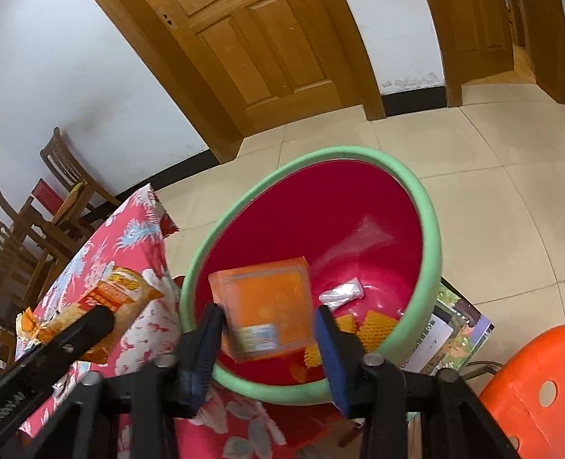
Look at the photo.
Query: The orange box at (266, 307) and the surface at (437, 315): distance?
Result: ~13.5 in
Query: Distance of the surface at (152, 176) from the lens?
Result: ~65.3 in
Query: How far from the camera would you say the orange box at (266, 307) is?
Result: ~4.6 in
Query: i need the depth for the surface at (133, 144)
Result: ~57.1 in
